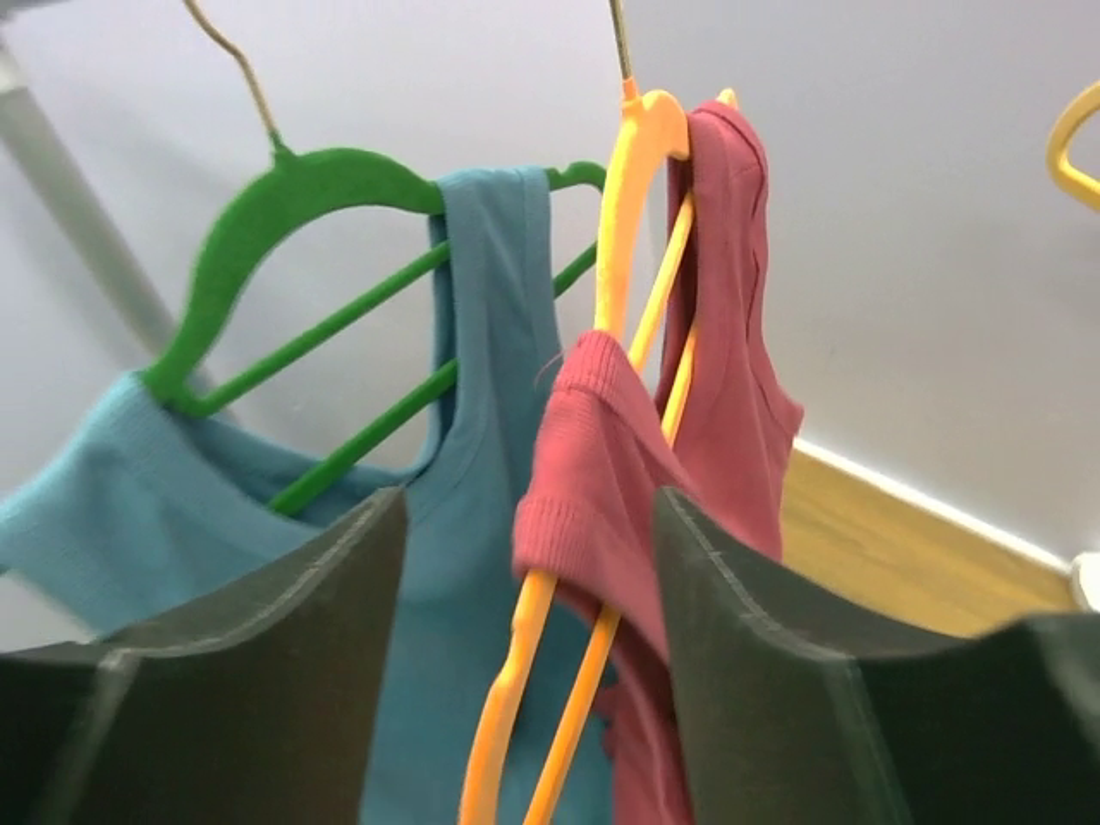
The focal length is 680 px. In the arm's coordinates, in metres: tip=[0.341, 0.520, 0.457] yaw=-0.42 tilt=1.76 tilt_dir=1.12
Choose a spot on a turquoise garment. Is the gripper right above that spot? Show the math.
Turquoise garment: pixel (146, 516)
Where the gripper would land: (544, 562)
Gap right in the image ≈ -0.150 m
Gap up in the image ≈ 0.060 m
Image right, in the arm's axes = (cos(yaw), sin(yaw)) = (cos(-0.42), sin(-0.42)) = (0.913, -0.408)
Image up, in the arm's axes = (-sin(yaw), cos(yaw)) = (0.408, 0.913)
Move = gap right × image right + gap up × image up = -0.150 × (0.913, -0.408) + 0.060 × (0.408, 0.913) = (-0.112, 0.116) m
New position = tip + move = (0.341, 0.520) + (-0.112, 0.116) = (0.229, 0.636) m
Length of the move = √((-0.112)² + 0.116²) = 0.161 m
Lined up (within 0.02 m)? 0.161 ≥ 0.02, so no
